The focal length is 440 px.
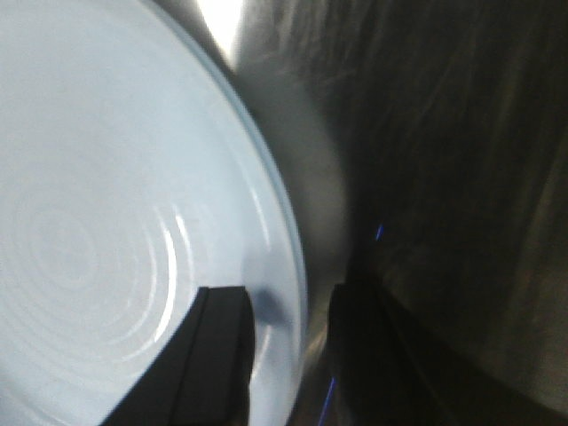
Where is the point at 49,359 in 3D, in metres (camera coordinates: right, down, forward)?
(-0.094, 0.065, 0.178)

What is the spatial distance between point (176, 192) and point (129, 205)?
1.9cm

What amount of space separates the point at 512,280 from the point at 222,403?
0.084 m

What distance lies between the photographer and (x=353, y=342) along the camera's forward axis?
0.090 m

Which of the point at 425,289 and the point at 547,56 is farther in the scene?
the point at 425,289

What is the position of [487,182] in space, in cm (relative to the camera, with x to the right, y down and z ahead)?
(5.2, -0.4, 11.4)

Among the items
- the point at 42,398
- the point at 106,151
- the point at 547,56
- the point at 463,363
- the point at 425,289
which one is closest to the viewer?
the point at 463,363

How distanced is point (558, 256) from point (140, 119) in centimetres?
12.5

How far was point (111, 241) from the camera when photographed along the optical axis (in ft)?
0.515

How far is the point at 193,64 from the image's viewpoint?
4.70 inches

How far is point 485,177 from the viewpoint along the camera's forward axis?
0.372 feet

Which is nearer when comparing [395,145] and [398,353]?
[398,353]

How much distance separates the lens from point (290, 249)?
0.392 feet

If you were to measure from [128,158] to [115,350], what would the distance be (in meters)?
0.074

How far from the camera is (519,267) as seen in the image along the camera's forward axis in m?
0.115

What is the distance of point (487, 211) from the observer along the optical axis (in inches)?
4.52

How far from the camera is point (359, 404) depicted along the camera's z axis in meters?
0.074

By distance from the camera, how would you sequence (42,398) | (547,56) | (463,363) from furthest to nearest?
(42,398) > (547,56) > (463,363)

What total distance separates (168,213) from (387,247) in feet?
0.235

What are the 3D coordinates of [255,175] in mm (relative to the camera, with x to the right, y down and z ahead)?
(-8, -6, 118)

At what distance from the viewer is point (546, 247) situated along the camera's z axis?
0.112 meters

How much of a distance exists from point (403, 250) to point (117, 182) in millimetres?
95
